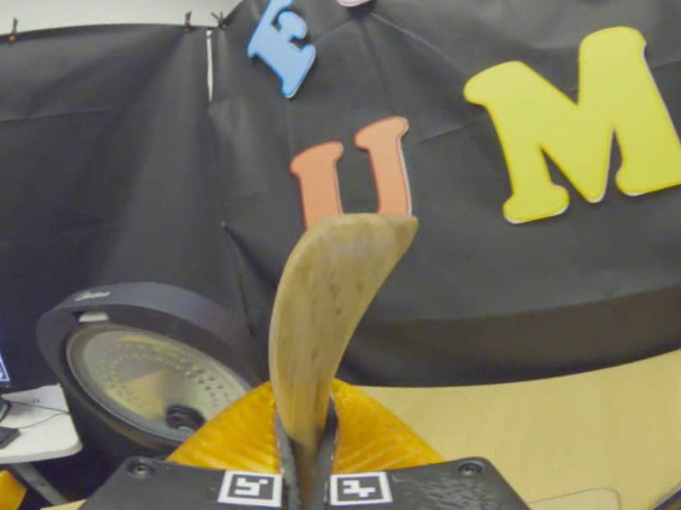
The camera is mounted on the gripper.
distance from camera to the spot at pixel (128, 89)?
Close to 96.5 cm.
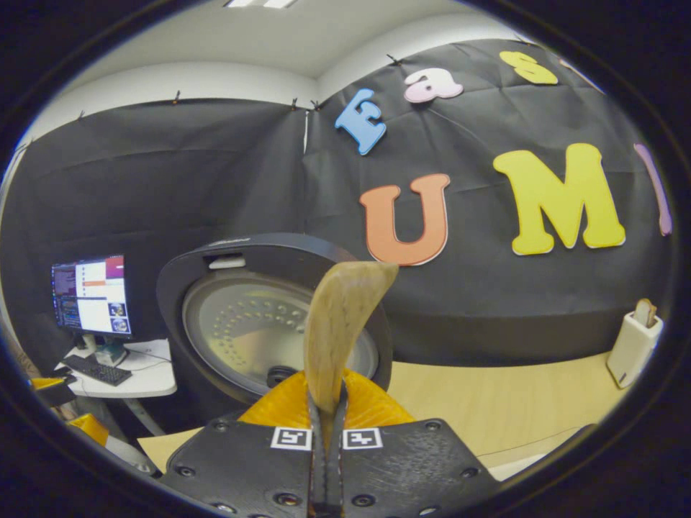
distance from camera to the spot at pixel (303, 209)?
Close to 114.0 cm.
